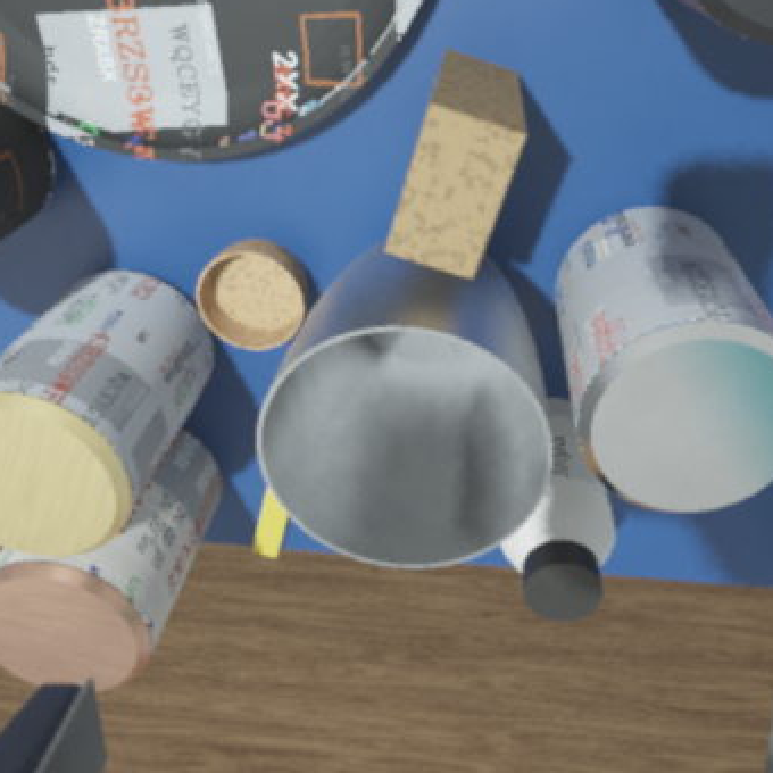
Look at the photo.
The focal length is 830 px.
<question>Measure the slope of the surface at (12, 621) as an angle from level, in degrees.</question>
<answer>0</answer>
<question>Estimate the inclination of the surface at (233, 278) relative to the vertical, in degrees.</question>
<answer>90</answer>
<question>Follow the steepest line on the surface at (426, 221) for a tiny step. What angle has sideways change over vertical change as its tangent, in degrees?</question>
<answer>90</answer>
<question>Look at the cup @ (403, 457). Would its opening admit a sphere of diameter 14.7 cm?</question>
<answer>nope</answer>
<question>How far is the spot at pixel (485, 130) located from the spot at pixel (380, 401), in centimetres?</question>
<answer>15.2</answer>
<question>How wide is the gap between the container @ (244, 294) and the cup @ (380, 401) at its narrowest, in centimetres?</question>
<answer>1.4</answer>
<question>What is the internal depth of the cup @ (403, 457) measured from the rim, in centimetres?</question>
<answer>11.5</answer>
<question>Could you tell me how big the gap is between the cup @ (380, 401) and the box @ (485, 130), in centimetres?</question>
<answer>0.8</answer>
